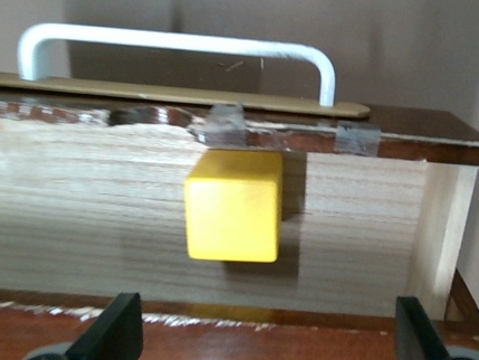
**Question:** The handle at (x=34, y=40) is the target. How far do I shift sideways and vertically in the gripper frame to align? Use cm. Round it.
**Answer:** You'd move 13 cm left and 11 cm up.

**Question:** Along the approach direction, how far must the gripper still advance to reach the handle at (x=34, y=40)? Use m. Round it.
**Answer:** 0.07 m from the fingertips.

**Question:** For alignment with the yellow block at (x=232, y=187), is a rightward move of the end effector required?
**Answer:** no

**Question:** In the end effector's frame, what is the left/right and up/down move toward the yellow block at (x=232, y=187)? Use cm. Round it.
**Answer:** Shift 2 cm left and 3 cm up.

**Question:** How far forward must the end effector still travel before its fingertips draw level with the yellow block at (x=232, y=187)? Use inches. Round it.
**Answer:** 3 in.

